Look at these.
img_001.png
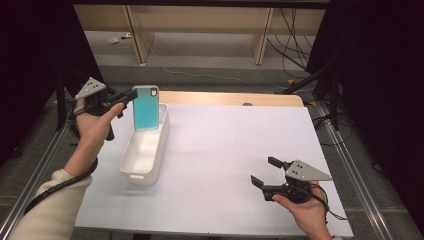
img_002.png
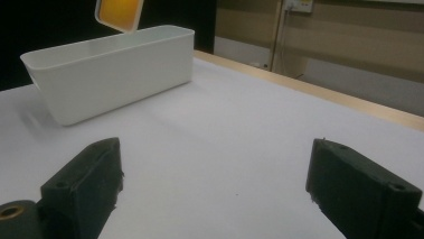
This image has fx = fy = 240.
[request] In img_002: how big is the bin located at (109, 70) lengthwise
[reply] 25.7 centimeters
